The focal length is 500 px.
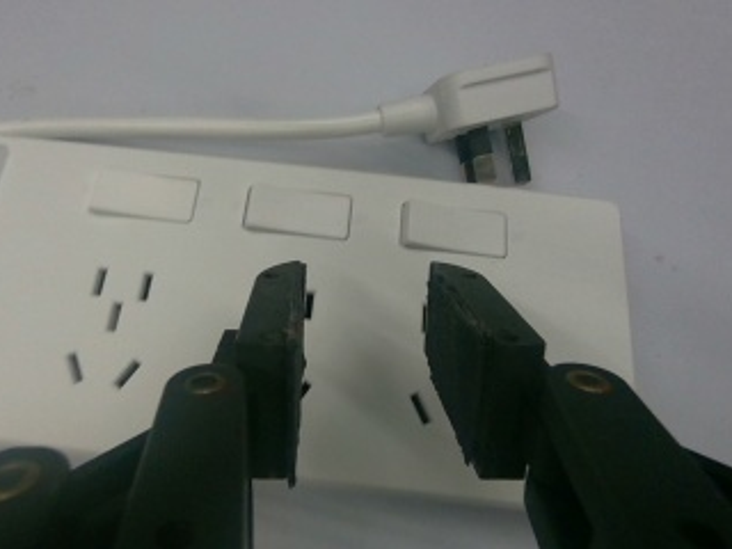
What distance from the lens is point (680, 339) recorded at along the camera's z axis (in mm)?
164

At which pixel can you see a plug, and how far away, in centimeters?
(488, 108), 14.8 centimeters

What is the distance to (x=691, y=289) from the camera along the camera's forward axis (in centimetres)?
17.0

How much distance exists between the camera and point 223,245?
13.4 centimetres

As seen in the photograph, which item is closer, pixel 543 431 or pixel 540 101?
pixel 543 431

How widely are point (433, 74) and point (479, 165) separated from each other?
0.052 metres

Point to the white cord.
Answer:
[184, 129]

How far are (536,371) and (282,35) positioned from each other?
6.57 inches

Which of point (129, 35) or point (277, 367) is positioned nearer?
point (277, 367)

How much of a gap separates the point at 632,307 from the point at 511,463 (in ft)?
0.355

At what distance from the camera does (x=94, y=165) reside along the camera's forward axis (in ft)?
0.455

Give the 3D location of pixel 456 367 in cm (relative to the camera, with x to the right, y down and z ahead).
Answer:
(1.5, 1.6, 8.6)

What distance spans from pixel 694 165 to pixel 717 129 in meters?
0.019

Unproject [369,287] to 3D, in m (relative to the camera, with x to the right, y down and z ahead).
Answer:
(0.001, 0.003, 0.135)

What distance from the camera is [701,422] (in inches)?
6.14

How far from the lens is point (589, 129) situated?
18.7 centimetres

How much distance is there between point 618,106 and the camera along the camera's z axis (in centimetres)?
19.1

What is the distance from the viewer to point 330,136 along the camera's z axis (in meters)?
0.158

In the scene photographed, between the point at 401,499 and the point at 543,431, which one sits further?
the point at 401,499
